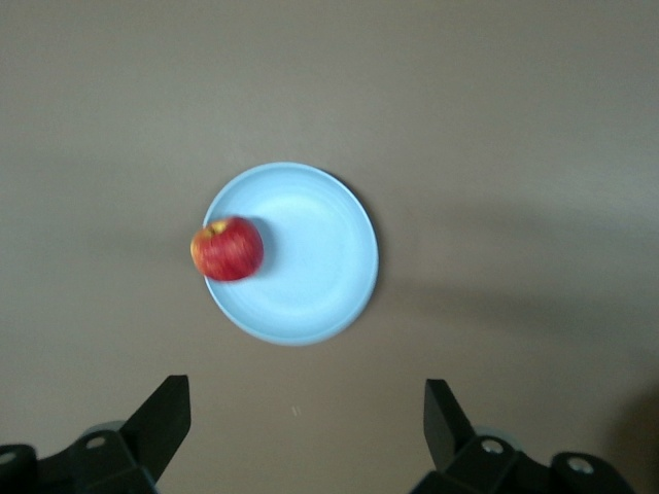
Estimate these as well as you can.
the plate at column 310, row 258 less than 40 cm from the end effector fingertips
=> yes
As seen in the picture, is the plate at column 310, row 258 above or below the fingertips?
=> above
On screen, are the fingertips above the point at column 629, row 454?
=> yes
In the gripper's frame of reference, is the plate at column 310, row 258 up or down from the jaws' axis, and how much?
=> 2.8 cm up
